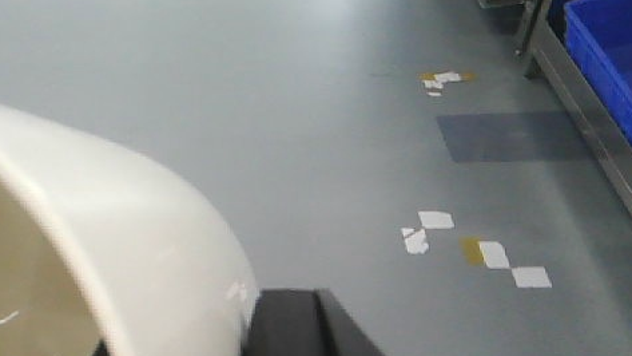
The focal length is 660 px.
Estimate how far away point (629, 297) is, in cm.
127.0
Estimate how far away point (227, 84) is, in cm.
174.9
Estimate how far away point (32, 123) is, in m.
0.113
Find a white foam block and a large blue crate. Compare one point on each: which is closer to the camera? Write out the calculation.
White foam block: pixel (527, 277), depth ~ 131.0 cm
Large blue crate: pixel (607, 36), depth ~ 149.4 cm
Depths: 131.0 < 149.4
Closer to the camera: white foam block
